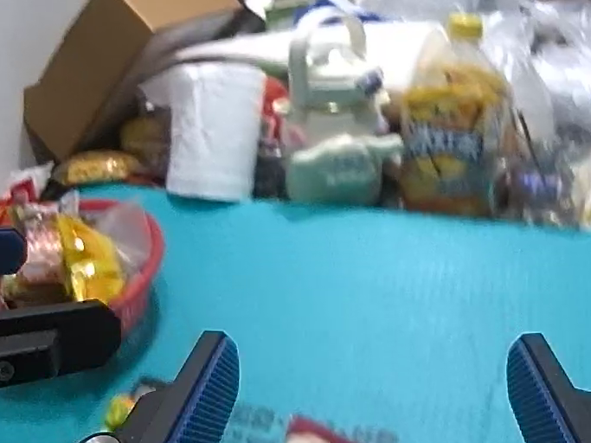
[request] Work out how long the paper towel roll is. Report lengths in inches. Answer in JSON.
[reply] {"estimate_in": 5.2}
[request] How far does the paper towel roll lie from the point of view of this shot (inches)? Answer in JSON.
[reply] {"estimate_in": 19.2}
